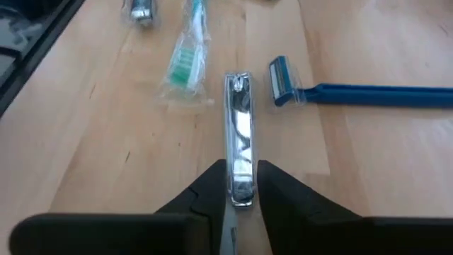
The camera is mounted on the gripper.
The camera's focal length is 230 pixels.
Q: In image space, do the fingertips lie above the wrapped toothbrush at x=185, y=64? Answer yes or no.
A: No
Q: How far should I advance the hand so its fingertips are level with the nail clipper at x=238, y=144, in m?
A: 0.011 m
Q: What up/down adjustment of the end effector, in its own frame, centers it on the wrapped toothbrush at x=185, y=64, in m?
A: Up: 0.043 m
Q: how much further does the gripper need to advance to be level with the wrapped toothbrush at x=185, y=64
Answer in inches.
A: 2.1 in
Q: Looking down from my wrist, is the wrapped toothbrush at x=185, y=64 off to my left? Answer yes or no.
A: Yes
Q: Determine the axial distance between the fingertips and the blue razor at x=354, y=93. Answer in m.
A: 0.038 m
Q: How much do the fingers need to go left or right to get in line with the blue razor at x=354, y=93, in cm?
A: Right: 6.6 cm
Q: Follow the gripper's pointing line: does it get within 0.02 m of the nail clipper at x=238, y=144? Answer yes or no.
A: Yes
